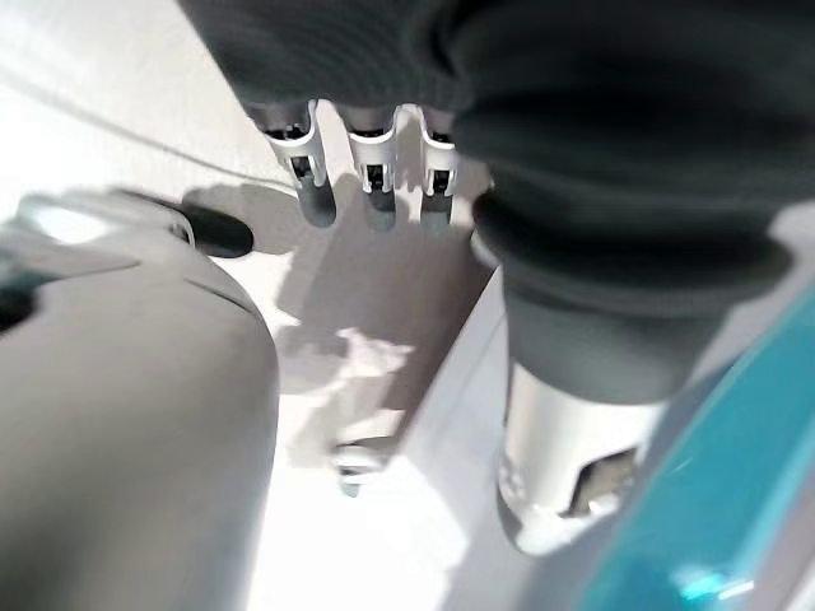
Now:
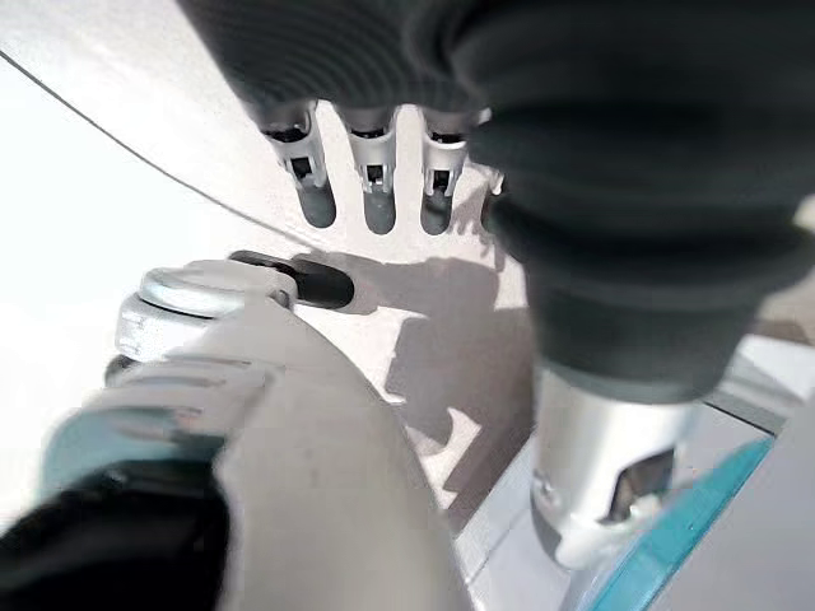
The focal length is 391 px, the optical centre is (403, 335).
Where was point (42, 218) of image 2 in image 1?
out of view
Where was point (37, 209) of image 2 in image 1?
out of view
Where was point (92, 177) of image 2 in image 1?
out of view
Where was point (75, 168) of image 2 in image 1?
out of view
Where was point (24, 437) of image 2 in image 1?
out of view
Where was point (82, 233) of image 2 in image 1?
out of view
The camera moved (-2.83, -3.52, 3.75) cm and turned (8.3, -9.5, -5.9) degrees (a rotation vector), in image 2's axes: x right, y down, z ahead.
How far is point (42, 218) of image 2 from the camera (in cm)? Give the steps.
In image 1: out of view, so can't triangulate
Depth by eye: about 51.6 cm
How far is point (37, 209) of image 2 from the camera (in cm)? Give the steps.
In image 1: out of view, so can't triangulate
Depth by eye: about 51.3 cm
